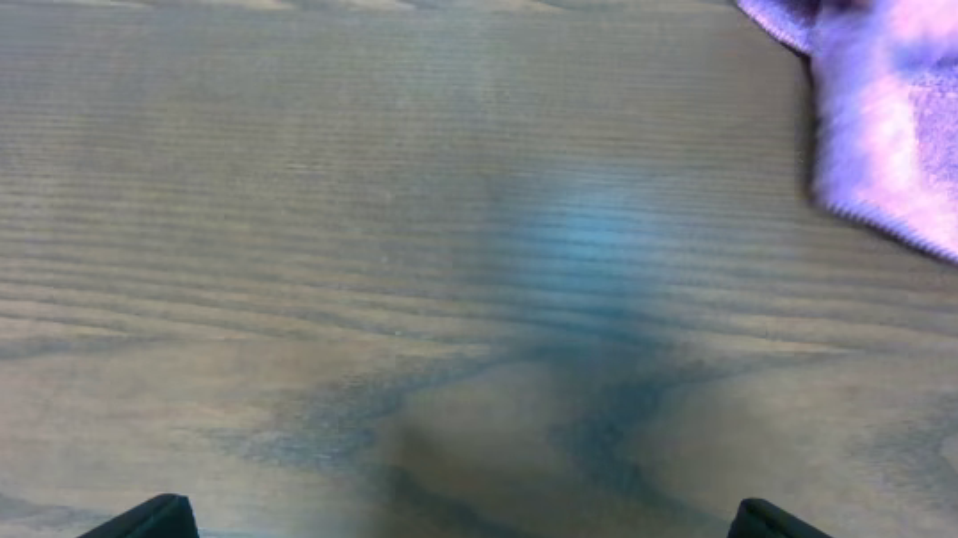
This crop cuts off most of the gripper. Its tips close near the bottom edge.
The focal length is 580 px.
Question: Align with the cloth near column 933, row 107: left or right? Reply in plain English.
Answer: To bring the tool in line with the cloth near column 933, row 107, nudge it right.

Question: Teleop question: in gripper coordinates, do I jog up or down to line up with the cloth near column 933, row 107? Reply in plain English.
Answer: In the tool frame, pointing straight at the cloth near column 933, row 107 requires the gripper to move up.

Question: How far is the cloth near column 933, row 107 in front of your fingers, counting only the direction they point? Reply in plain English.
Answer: Along the gripper's pointing direction, the cloth near column 933, row 107 lies ahead of the fingertips by 197mm.

